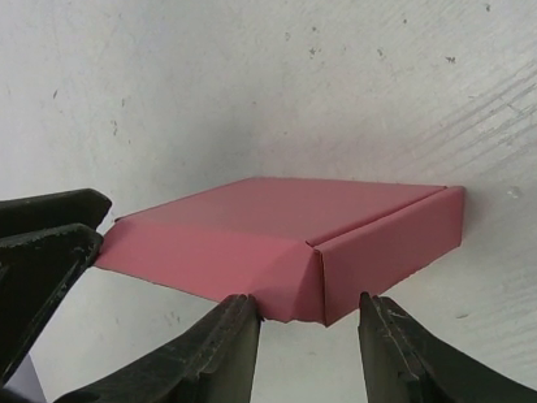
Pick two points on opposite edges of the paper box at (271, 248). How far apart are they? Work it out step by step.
Actual size ≈ 13.3 cm
Endpoints: (105, 239), (435, 258)
Size in pixels = √((435 − 105)² + (258 − 239)²) = 331 px
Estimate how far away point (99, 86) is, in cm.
38.6
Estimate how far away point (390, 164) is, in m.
0.216
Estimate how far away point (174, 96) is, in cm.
31.8
